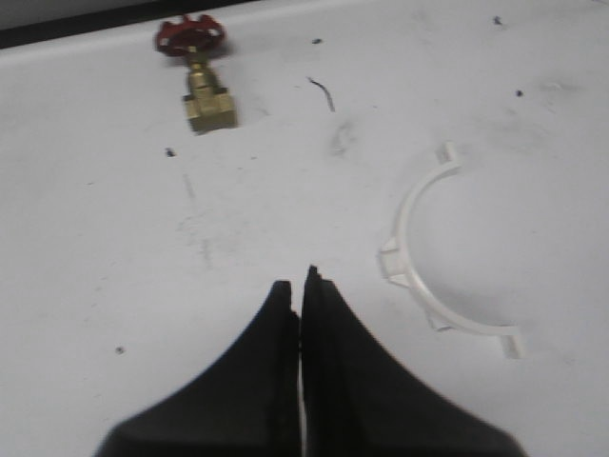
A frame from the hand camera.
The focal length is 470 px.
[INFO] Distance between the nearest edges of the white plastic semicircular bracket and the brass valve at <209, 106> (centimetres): 13.3
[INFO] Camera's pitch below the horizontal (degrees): 76
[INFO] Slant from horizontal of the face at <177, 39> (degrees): 85
